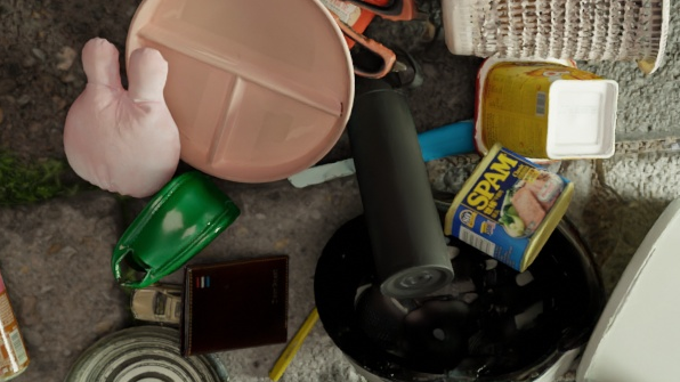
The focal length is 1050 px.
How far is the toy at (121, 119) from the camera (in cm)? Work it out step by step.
Edges: (109, 41), (109, 192)
Actual span across the view ≈ 14.7 cm
Apparent span = 192 - 41 = 151 px
Distance = focal length × actual span / apparent span = 1050 × 14.7 / 151 = 102.2 cm
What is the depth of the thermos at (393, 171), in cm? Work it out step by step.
Edges: (374, 77), (420, 296)
Actual span across the view ≈ 21.1 cm
Apparent span = √((420 - 374)² + (296 - 77)²) = 224 px
Distance = focal length × actual span / apparent span = 1050 × 21.1 / 224 = 98.9 cm
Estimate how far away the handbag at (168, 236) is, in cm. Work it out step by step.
Edges: (216, 185), (118, 283)
Actual span across the view ≈ 13.5 cm
Apparent span = √((216 - 118)² + (283 - 185)²) = 139 px
Distance = focal length × actual span / apparent span = 1050 × 13.5 / 139 = 102.0 cm
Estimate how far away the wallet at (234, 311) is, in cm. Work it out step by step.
Edges: (182, 304), (288, 304)
Actual span across the view ≈ 10.8 cm
Apparent span = 288 - 182 = 106 px
Distance = focal length × actual span / apparent span = 1050 × 10.8 / 106 = 107.0 cm
